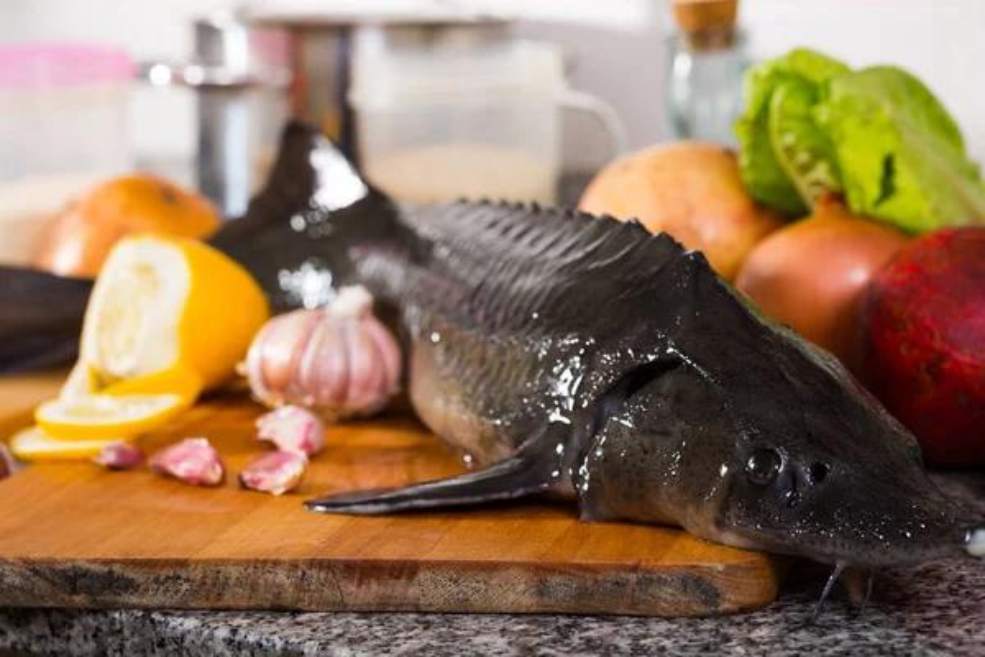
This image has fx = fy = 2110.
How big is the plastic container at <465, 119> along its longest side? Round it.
15 cm.
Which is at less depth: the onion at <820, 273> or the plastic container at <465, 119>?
The onion.
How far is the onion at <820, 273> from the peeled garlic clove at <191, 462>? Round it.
26 cm.
